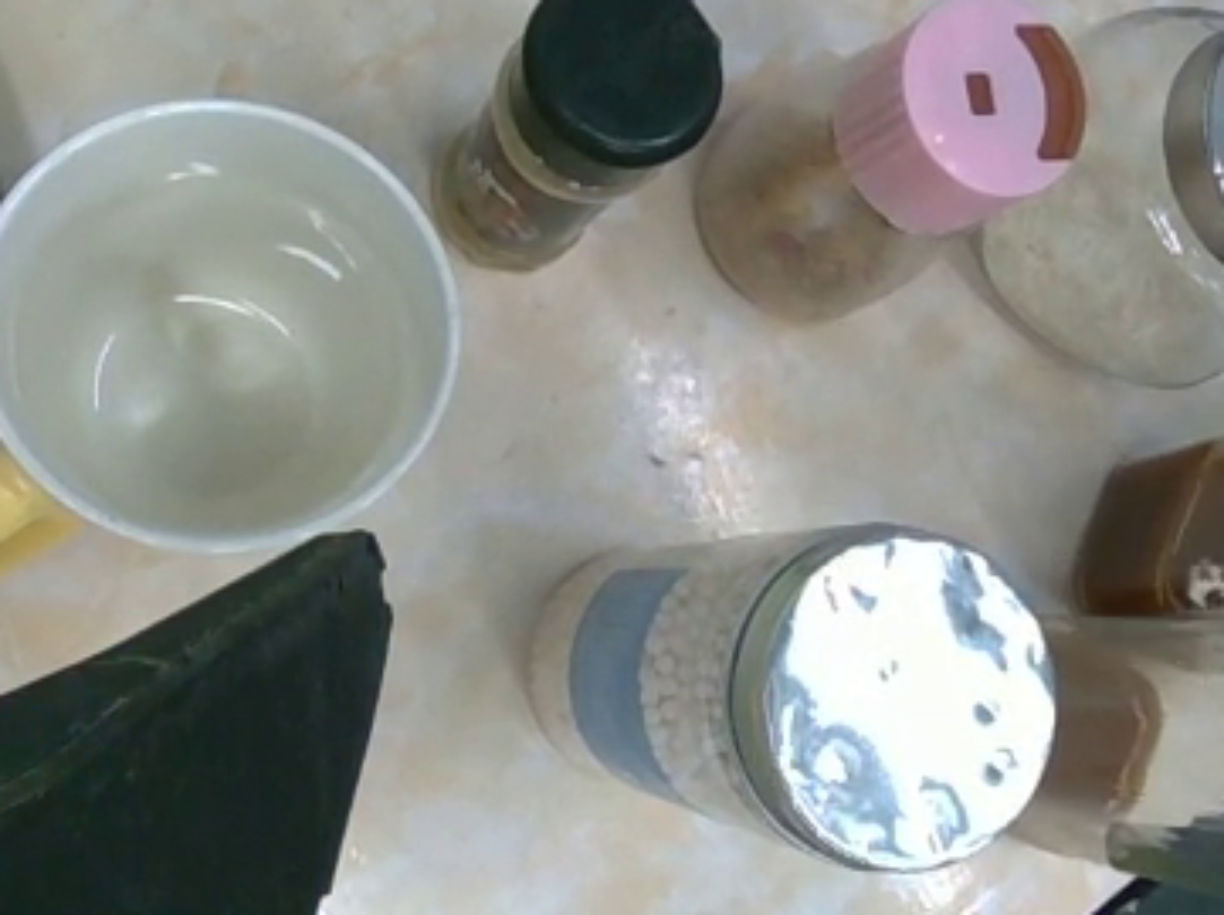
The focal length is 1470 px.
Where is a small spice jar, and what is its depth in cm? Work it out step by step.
Location: (605, 103)
Endpoints: (499, 78), (649, 171)
Span in the image = sqrt((649 - 499)^2 + (171 - 78)^2) = 176 px
Actual span ≈ 3.5 cm
Depth = focal length * actual span / span in the image = 1470 * 3.5 / 176 = 29.2 cm
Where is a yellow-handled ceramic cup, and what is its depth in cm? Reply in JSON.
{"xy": [215, 299], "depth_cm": 34.3}
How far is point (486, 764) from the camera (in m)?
0.362
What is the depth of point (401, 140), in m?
0.374
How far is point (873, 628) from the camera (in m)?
0.243
